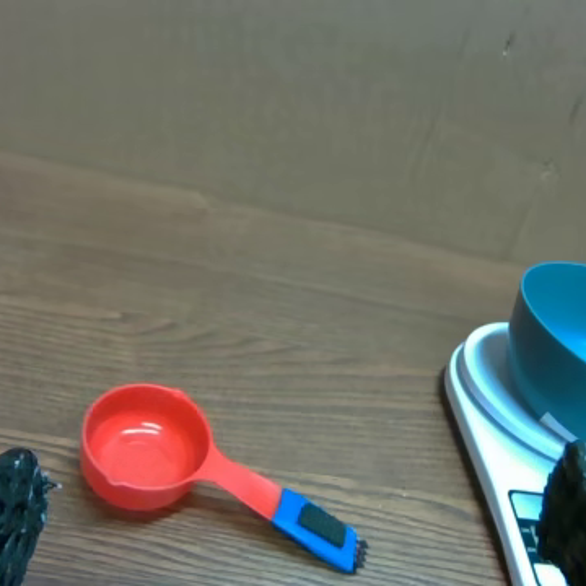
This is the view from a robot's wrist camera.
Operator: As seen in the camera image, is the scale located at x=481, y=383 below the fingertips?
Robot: no
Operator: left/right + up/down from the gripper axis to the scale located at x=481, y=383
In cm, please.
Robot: right: 11.9 cm and down: 13.7 cm
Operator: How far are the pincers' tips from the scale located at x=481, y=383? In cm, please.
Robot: 28.6 cm
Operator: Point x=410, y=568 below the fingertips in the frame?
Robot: yes
